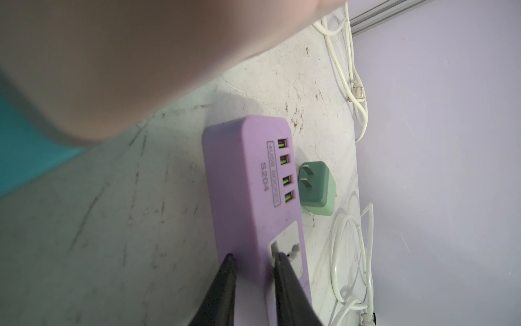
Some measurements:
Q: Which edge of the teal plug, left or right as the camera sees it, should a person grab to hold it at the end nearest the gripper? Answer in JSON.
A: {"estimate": "left"}
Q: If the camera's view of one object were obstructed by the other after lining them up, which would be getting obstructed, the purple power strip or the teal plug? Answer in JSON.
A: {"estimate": "the teal plug"}
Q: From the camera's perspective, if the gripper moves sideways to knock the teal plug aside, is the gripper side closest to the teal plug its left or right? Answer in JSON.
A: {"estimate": "right"}
